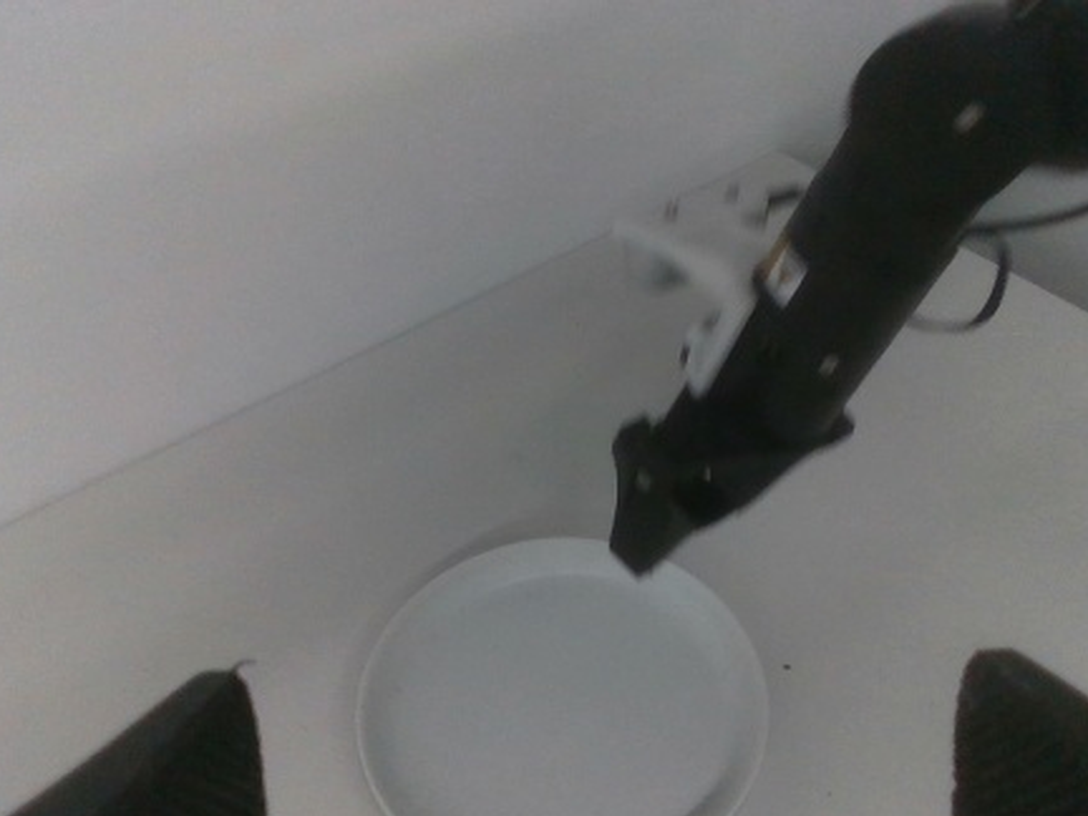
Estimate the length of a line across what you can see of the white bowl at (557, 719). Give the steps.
Physical size ≈ 19.1 cm
Edge pixels: (369, 658), (747, 784)
Size in the image = √((747 − 369)² + (784 − 658)²) = 398 px
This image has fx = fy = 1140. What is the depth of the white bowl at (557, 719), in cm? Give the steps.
Distance from the camera = focal length × physical size ÷ size in the image = 1140 × 19.1 ÷ 398 = 54.7 cm
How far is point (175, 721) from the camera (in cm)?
10.2
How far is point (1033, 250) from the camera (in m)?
0.96
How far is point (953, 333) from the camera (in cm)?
74.7
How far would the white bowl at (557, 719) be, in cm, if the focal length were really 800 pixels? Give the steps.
Distance from the camera = focal length × physical size ÷ size in the image = 800 × 19.1 ÷ 398 = 38.4 cm
